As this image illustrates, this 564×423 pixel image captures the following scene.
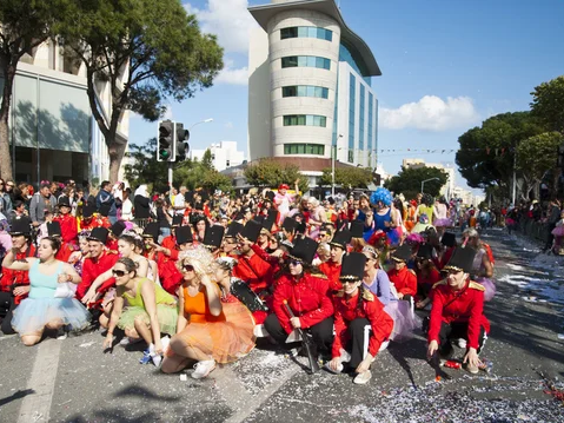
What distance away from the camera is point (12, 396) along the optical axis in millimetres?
4413

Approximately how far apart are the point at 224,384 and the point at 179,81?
17.6 m

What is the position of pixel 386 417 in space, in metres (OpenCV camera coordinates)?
(0.82, 1.61, 4.05)

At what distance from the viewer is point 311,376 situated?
16.4 ft

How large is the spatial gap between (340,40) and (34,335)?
68803 millimetres

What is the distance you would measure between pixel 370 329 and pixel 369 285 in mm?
1079

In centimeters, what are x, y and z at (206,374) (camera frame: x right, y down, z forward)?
(-70, 152, 487)

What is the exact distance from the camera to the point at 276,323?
5.54 metres

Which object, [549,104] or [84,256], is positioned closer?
[84,256]

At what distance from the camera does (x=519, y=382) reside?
4.79 m

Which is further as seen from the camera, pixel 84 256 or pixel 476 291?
pixel 84 256

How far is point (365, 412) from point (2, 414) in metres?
2.83

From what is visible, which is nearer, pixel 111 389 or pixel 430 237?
pixel 111 389

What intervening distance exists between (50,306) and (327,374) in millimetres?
3270

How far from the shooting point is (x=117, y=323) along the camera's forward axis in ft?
18.0

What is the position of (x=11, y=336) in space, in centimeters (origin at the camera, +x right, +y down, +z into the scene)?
(-327, 151, 633)

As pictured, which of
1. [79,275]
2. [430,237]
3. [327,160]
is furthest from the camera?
[327,160]

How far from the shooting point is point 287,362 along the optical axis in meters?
5.38

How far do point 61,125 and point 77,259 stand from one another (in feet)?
60.3

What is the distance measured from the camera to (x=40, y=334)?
594cm

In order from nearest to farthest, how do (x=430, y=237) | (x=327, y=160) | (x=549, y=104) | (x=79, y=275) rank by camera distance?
(x=79, y=275) → (x=430, y=237) → (x=549, y=104) → (x=327, y=160)

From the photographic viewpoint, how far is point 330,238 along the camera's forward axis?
24.8 feet

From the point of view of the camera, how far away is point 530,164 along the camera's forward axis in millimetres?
35189
